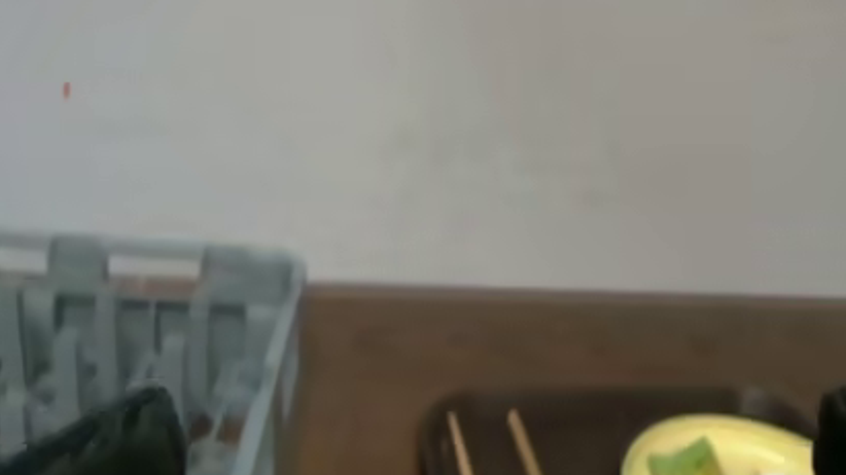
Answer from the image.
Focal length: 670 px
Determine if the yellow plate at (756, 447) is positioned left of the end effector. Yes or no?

No

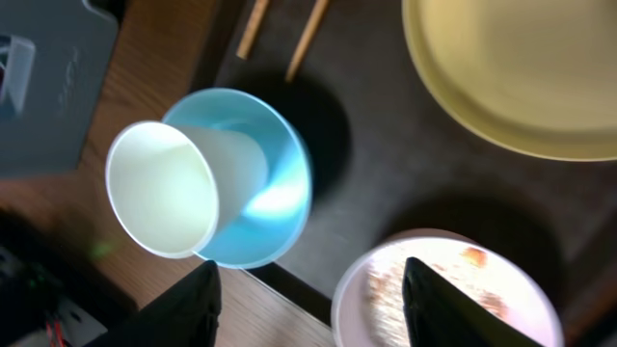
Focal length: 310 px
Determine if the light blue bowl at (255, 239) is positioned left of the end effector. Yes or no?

Yes

